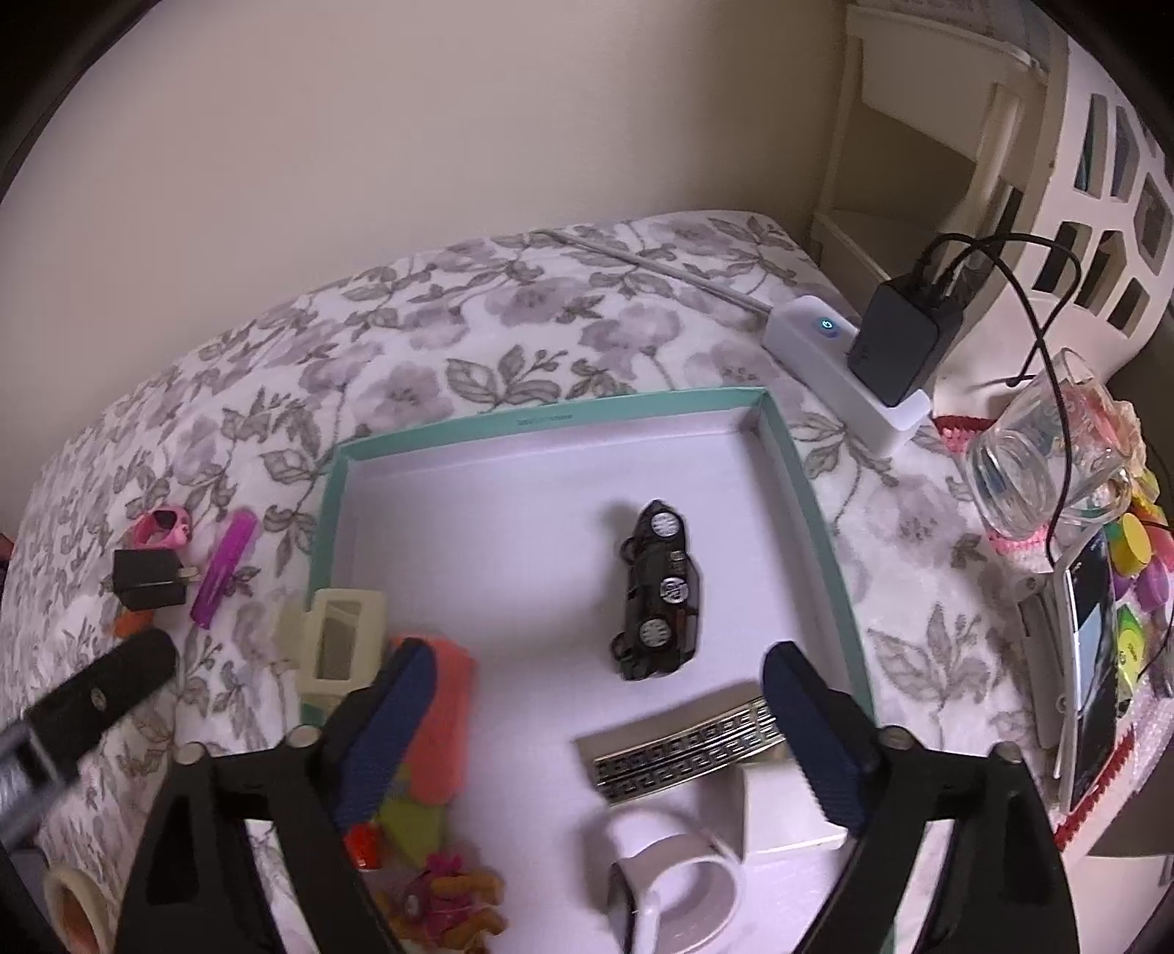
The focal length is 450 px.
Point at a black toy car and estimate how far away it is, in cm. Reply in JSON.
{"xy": [658, 641], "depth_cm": 15.4}
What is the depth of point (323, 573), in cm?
18.5
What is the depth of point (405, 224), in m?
0.337
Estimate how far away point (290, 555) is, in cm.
21.7
